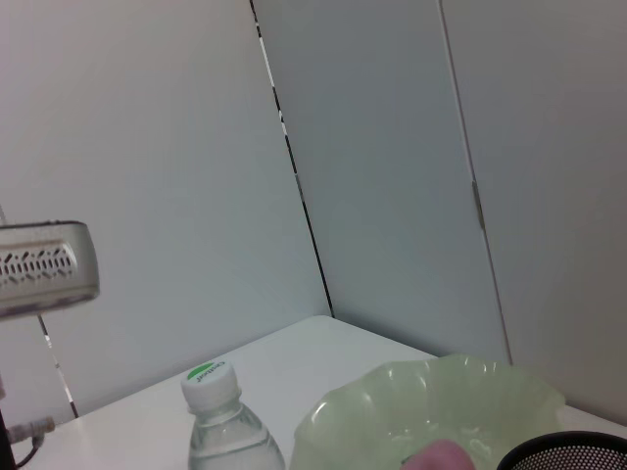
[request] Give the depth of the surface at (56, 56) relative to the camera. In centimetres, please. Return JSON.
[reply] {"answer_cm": 76.1}
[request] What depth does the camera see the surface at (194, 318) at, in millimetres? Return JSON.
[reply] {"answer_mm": 870}
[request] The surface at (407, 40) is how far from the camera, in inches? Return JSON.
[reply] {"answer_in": 23.2}
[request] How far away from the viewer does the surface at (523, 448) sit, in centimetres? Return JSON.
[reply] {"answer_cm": 33.6}
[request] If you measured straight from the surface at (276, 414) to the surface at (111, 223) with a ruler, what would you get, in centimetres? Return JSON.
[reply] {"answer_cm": 35.0}
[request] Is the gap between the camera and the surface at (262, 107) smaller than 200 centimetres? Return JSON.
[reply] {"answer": true}
